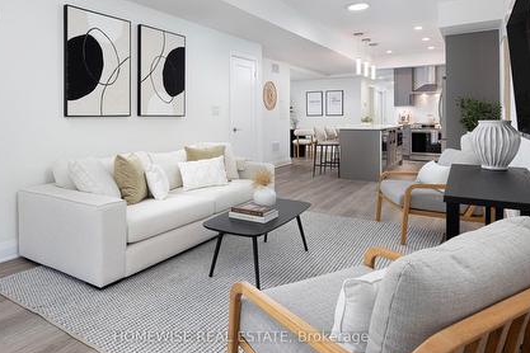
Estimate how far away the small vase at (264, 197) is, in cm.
283.4
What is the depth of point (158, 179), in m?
3.20
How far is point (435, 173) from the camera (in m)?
3.26
